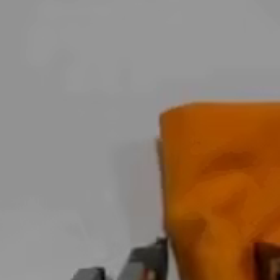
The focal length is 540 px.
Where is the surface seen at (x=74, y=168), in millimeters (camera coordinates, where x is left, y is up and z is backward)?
(31, -13, -258)

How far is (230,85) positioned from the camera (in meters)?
0.314

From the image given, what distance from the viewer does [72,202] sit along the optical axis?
0.805ft

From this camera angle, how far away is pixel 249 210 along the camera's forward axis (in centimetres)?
25.5

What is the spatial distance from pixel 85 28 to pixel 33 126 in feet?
0.276

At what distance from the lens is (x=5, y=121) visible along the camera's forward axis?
0.270 metres

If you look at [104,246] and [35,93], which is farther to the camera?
[35,93]

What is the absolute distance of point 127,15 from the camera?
0.341 metres

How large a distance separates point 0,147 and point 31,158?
0.016 metres

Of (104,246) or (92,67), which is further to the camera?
(92,67)

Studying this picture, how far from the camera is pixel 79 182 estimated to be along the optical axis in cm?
25.3

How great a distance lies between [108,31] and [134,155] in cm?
9.6

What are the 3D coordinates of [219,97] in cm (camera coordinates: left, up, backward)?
(-4.6, 2.5, -30.6)

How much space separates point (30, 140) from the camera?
0.264 metres

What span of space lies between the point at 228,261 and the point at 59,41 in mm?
160

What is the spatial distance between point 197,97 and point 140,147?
52 mm

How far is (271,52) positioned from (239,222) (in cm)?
13.5

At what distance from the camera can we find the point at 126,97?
294mm

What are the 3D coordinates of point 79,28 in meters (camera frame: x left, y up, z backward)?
(0.036, 0.067, -0.325)

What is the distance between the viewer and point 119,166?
10.33 inches
